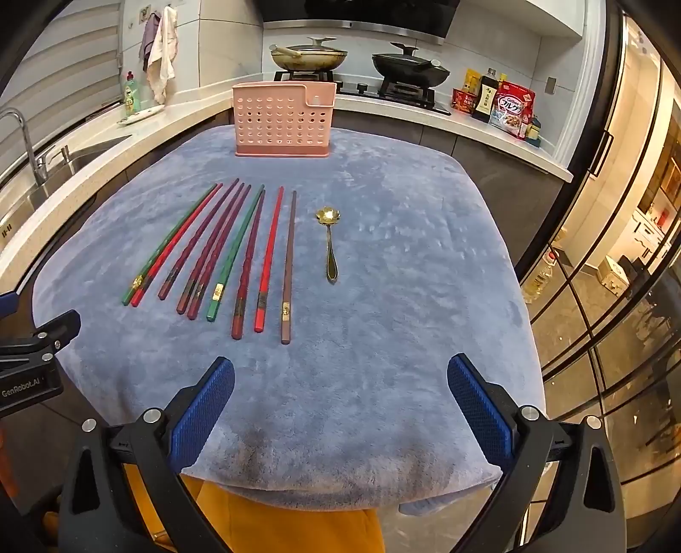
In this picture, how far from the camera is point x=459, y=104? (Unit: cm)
91 centimeters, roughly.
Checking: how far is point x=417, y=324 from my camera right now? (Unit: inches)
Around 9 inches.
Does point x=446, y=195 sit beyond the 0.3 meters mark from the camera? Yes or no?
Yes.
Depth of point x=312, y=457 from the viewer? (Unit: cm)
Maybe 15 centimeters.
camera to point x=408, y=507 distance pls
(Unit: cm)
Approximately 14 centimeters.
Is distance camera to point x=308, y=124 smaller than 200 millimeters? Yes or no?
No.
